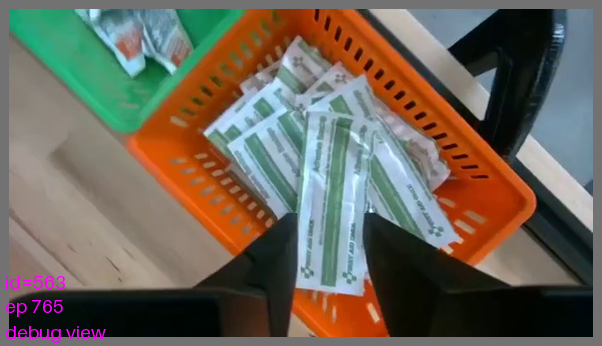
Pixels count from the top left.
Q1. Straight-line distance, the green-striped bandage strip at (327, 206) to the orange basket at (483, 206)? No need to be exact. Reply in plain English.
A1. About 0.08 m.

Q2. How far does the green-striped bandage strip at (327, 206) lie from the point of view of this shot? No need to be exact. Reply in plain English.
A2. 0.14 m, roughly.

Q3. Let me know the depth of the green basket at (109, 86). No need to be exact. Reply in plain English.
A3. The green basket at (109, 86) sits about 0.14 m away.

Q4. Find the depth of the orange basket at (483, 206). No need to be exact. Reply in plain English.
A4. Roughly 0.14 m from the viewpoint.

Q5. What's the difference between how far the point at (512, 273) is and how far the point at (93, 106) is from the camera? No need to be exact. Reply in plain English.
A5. The gap is 0.06 m.

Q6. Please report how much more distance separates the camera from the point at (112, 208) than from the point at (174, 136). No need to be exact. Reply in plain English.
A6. Roughly 0.04 m farther from the camera.

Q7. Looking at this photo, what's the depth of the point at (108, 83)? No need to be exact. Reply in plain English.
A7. 0.15 m, roughly.

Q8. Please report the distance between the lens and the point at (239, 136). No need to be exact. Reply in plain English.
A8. Roughly 0.15 m from the viewpoint.

